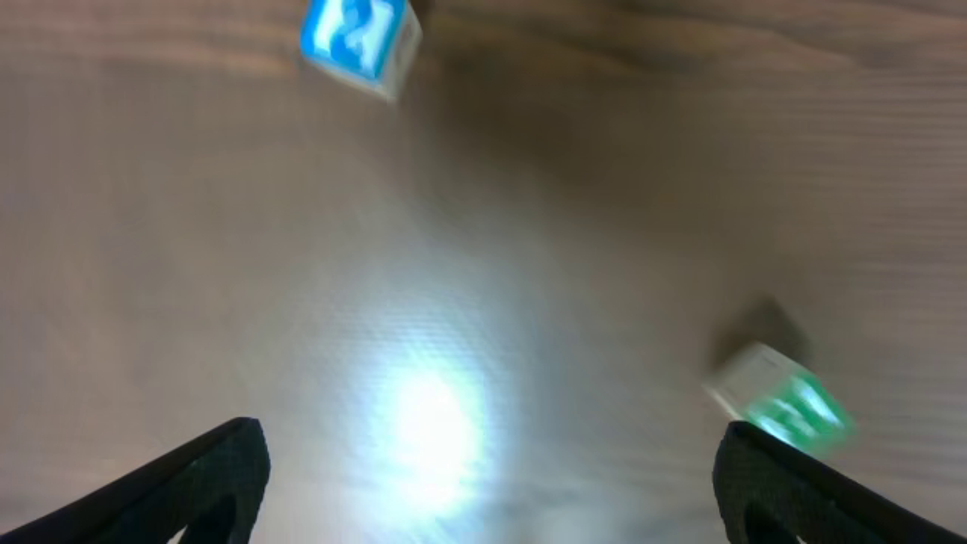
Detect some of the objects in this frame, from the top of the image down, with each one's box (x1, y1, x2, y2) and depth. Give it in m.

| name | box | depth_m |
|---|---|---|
| blue and white cube | [301, 0, 422, 100] | 0.162 |
| green and white cube | [707, 343, 854, 456] | 0.187 |

